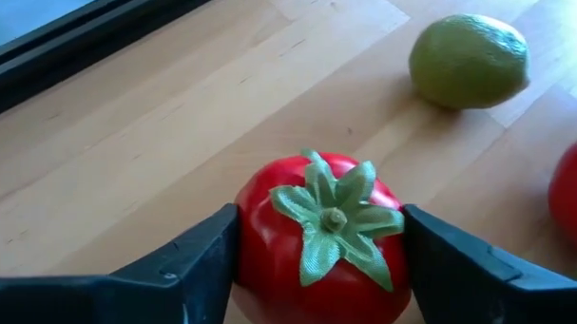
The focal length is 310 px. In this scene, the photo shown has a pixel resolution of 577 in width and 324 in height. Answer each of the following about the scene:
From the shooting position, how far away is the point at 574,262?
141mm

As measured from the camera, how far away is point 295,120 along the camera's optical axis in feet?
0.56

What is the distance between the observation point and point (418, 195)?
154 millimetres

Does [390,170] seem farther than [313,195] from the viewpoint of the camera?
Yes

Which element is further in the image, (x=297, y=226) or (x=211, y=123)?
(x=211, y=123)

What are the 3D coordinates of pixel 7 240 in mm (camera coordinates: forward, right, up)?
(146, -133, -37)

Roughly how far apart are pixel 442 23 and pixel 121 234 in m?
0.19

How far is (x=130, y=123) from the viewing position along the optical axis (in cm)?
17.0

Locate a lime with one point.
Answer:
[470,61]

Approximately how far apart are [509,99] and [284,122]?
132mm

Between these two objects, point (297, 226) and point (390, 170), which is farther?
point (390, 170)

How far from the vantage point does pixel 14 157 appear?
0.16 m

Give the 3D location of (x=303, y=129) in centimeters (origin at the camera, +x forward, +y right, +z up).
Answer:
(16.8, 0.8, 1.8)

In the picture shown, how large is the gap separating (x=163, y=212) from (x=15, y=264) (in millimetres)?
69

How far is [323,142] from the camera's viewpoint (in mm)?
165

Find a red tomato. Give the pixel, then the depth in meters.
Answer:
[320,241], 0.085 meters

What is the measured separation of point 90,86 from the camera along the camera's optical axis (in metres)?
0.18

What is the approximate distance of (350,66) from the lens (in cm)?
18.5

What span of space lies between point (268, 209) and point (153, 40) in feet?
0.51
